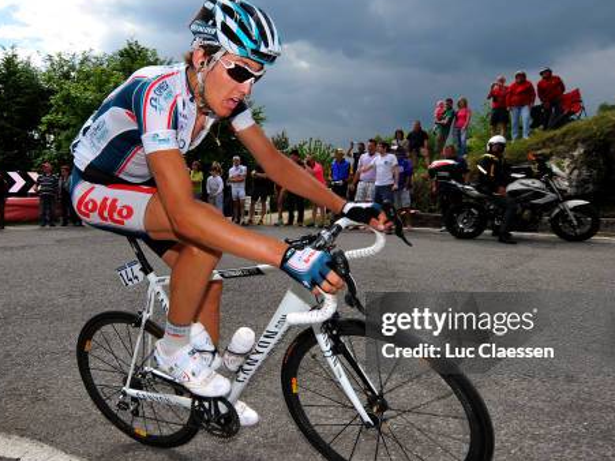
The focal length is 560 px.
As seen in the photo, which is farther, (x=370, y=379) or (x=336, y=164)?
(x=336, y=164)

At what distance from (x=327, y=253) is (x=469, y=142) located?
2304cm

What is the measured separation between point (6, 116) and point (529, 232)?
143 ft

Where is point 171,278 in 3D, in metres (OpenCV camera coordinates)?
(-0.61, 0.22, 2.48)

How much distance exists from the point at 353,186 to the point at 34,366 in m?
11.8

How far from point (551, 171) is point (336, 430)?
9.53 meters

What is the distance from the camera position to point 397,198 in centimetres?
1376

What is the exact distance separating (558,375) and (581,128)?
12529 millimetres

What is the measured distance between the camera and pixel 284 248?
1984 mm

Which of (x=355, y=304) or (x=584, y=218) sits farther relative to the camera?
(x=584, y=218)

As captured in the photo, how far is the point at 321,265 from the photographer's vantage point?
1.88m

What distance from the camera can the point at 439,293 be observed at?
6.18 meters

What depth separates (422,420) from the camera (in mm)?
2421

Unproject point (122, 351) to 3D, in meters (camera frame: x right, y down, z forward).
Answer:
(-0.98, 0.63, 2.92)

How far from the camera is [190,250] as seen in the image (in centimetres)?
242

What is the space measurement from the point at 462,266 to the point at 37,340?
5478 mm

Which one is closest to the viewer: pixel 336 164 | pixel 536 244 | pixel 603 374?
pixel 603 374

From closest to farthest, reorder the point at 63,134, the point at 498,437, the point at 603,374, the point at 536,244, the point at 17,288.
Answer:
the point at 498,437 < the point at 603,374 < the point at 17,288 < the point at 536,244 < the point at 63,134

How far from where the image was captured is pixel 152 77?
7.86 ft

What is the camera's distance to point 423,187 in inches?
645

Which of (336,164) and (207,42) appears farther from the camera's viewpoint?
(336,164)

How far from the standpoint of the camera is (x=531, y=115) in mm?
17087

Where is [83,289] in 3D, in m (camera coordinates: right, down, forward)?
(-2.63, 0.70, 6.51)
